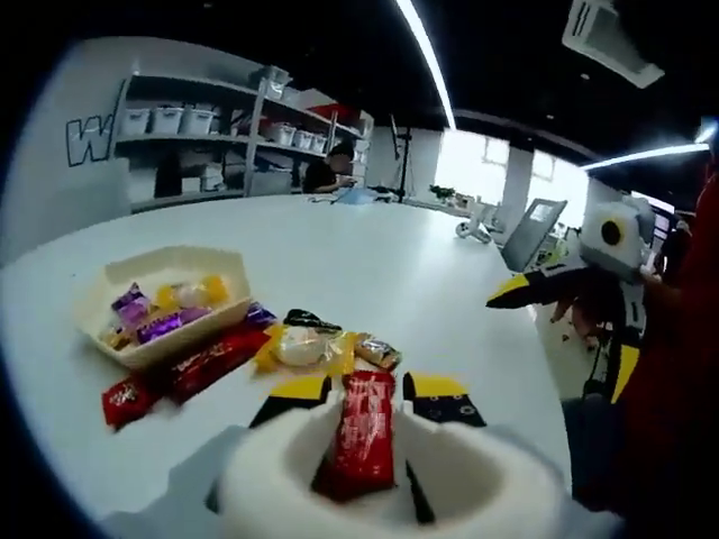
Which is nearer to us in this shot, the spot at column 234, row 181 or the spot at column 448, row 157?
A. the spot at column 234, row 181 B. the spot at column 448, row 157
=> A.
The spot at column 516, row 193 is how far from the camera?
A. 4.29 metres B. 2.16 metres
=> A.
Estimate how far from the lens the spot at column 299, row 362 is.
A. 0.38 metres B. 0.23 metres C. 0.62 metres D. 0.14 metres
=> D.
